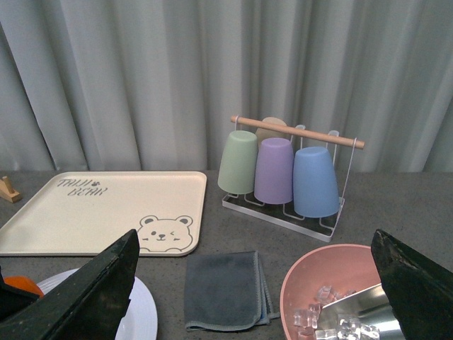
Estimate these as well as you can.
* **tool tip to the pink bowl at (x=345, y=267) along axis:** 188 mm.
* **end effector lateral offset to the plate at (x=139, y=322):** Left: 122 mm.
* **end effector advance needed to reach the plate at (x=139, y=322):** 140 mm.
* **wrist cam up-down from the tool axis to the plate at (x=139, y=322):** Down: 278 mm.
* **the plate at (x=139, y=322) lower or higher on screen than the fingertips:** Lower.
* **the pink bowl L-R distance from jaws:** Right: 151 mm.
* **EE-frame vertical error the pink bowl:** Down: 229 mm.
